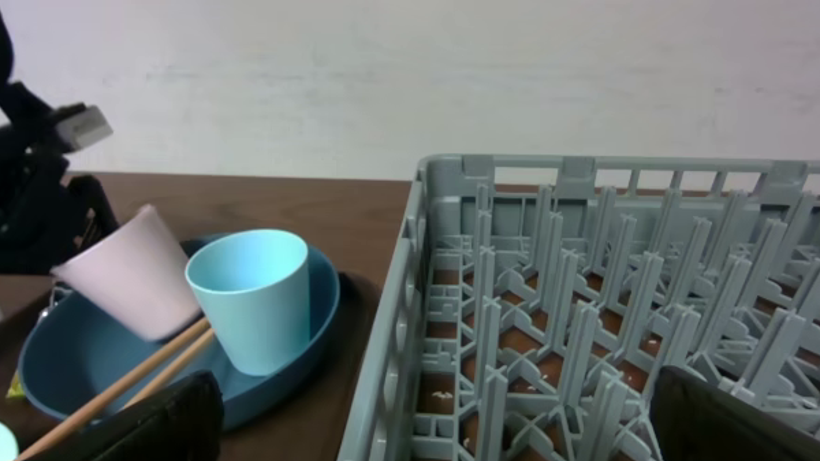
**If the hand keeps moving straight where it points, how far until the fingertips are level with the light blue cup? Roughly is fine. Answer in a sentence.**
The approach depth from the fingertips to the light blue cup is about 21 centimeters.

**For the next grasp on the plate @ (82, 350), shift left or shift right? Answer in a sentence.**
Aligning the TCP with the plate @ (82, 350) requires a shift to the left.

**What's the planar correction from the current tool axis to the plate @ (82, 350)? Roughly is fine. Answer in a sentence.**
Aligning the claw with the plate @ (82, 350) in gripper coordinates takes 25 centimeters left and 13 centimeters down.

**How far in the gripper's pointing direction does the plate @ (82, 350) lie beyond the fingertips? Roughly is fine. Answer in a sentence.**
The approach depth from the fingertips to the plate @ (82, 350) is about 18 centimeters.

